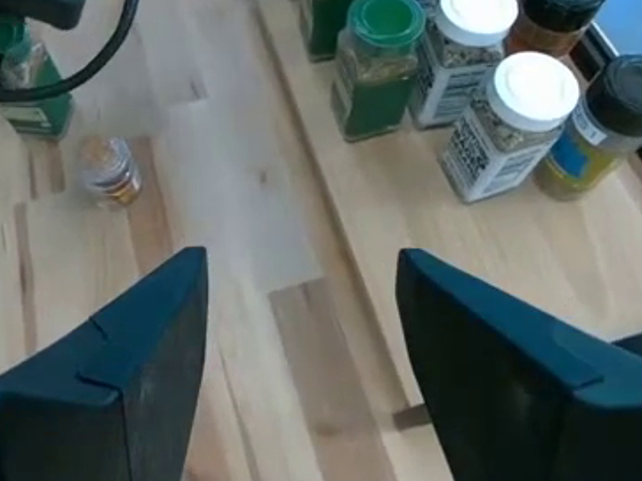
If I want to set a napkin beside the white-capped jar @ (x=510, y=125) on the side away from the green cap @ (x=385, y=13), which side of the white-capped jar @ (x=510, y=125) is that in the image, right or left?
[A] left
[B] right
B
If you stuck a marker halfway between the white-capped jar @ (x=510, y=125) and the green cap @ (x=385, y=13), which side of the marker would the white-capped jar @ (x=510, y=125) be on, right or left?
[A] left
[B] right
B
